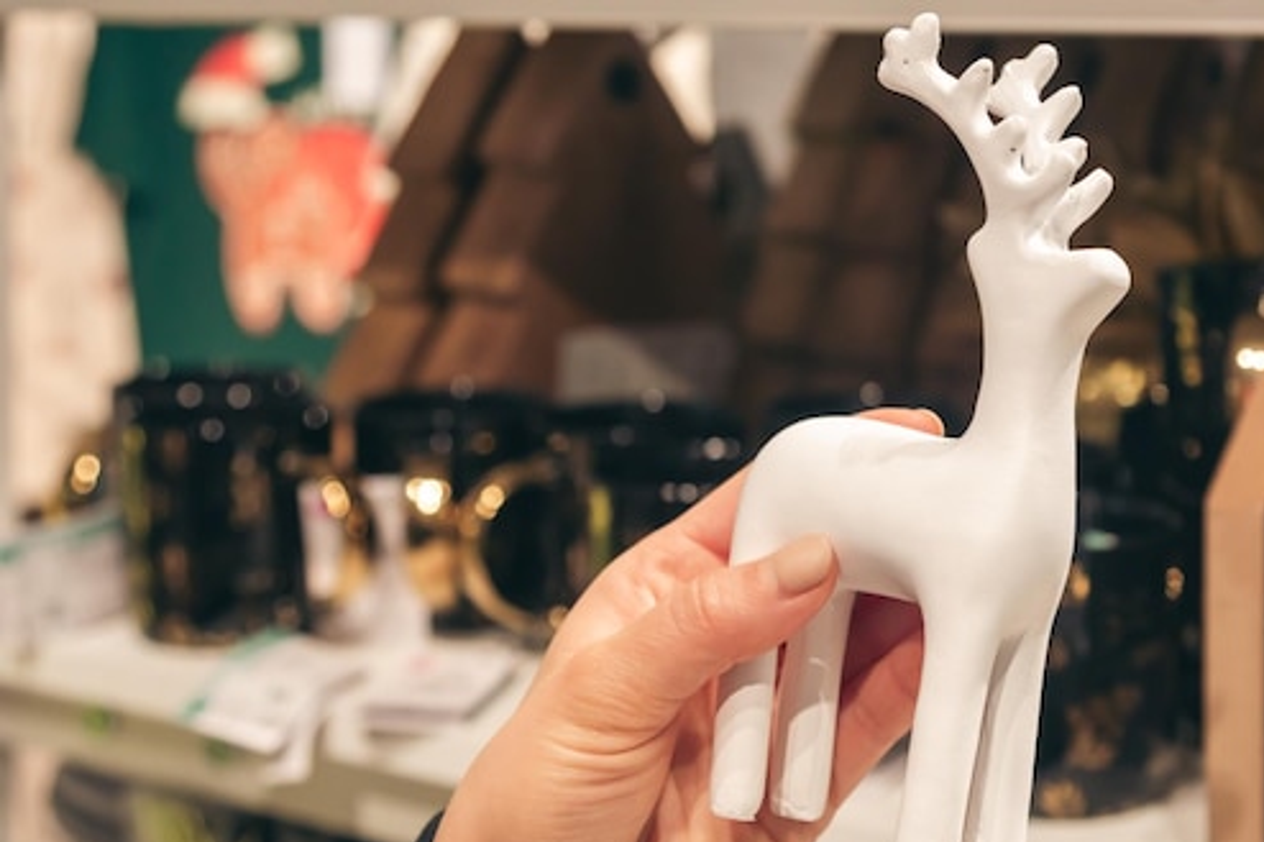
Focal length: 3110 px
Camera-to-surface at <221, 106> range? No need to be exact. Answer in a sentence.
It's about 63 inches away.
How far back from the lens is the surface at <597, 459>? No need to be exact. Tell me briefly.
Around 41 inches.
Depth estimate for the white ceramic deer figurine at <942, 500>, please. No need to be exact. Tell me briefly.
Estimated at 29 inches.
